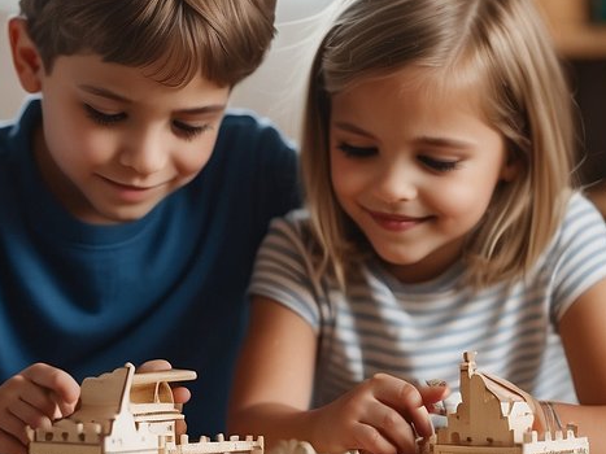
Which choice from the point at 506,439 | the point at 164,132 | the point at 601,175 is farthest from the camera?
the point at 601,175

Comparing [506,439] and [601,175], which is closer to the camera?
[506,439]

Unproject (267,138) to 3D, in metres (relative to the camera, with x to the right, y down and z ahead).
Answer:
(-0.03, -0.08, 1.46)

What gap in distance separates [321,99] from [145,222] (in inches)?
7.4

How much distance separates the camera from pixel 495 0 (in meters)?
1.28

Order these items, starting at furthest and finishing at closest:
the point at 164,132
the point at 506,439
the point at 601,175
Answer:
the point at 601,175 → the point at 164,132 → the point at 506,439

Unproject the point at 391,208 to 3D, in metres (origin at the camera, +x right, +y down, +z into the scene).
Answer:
(0.07, -0.01, 1.20)

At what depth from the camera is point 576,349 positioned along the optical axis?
4.17 feet

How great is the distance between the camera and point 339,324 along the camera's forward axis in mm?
1305

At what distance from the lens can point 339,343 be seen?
1307 millimetres

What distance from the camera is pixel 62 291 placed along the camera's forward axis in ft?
4.44

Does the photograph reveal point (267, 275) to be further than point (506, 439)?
Yes

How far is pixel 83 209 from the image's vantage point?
1.35 m

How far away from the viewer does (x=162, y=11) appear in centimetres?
115

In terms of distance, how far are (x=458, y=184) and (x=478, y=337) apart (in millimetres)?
165

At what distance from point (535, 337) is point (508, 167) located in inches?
5.7

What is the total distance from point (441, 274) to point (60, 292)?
0.32m

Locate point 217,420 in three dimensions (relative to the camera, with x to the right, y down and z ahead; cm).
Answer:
(-8, 17, 144)

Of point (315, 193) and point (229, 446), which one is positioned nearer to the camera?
point (229, 446)

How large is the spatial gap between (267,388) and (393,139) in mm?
213

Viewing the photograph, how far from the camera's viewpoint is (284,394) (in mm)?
1242

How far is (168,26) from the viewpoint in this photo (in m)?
1.15

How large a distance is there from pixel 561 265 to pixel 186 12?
368mm
